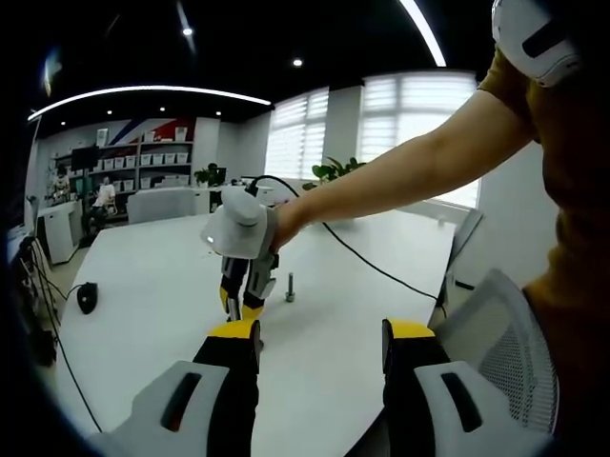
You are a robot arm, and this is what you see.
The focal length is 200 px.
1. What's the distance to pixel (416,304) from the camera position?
40.7 centimeters
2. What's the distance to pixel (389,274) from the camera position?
55.8 centimeters
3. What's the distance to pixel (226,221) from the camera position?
20.1 centimeters
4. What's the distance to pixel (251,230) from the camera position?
20.9 centimeters
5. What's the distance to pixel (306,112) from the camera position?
326.8 centimeters
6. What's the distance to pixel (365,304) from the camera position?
40.5 centimeters
